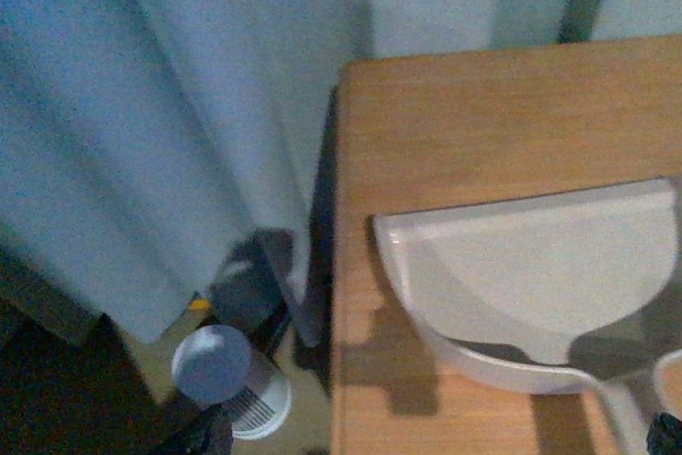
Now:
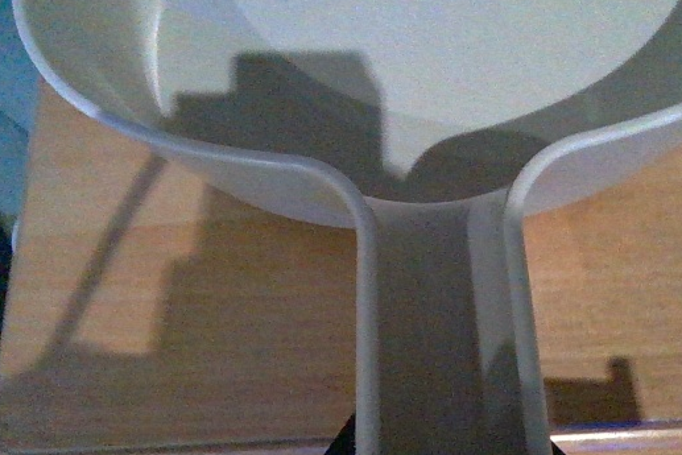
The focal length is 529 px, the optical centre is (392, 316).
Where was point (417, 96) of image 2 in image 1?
[563, 313]
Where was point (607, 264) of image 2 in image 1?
[673, 402]
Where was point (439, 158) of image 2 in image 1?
[580, 346]
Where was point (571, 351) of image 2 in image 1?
hidden
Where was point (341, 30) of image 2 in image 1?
[518, 277]
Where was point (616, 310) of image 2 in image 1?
out of view
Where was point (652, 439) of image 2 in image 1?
out of view
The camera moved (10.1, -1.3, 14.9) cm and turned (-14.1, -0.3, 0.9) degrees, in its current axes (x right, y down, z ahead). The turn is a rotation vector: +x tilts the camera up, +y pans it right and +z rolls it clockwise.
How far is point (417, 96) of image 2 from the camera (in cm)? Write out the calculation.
In image 1: (563, 313)
Lens distortion: small
With the camera's turn undone = (563, 313) rotated by (14.1, 0.3, -0.9) degrees = (571, 177)
Parallax in x = 571 − 417 = 154 px
Pixels from centre = 571 − 392 = 179 px
Depth = (focal length × move right − pixels from centre × move ahead) / parallax = (529 × 10.1 − 179 × 14.9) / 154 = (5342.9 − 2667.1) / 154 = 2675.8 / 154 = 17.4 cm
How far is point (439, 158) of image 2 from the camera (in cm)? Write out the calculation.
In image 1: (580, 346)
Lens distortion: small
With the camera's turn undone = (580, 346) rotated by (14.1, 0.3, -0.9) degrees = (586, 211)
Parallax in x = 586 − 439 = 147 px
Pixels from centre = 586 − 392 = 194 px
Depth = (focal length × move right − pixels from centre × move ahead) / parallax = (529 × 10.1 − 194 × 14.9) / 147 = (5342.9 − 2890.6) / 147 = 2452.3 / 147 = 16.7 cm
